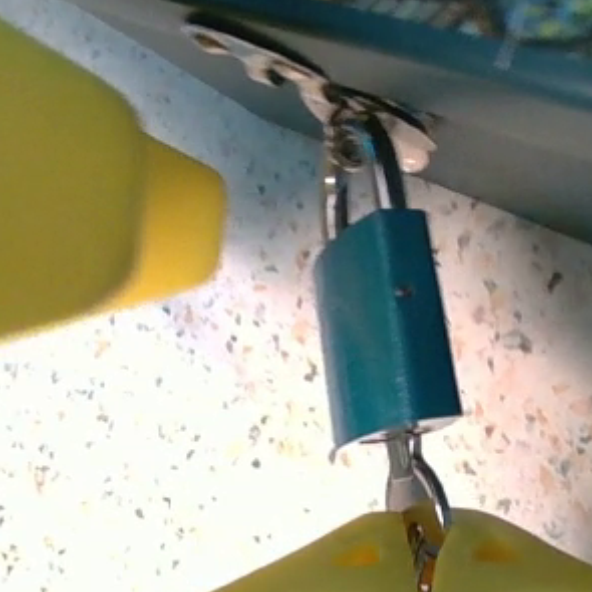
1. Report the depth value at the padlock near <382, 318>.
8.7 cm
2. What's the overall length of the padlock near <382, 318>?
3.8 cm
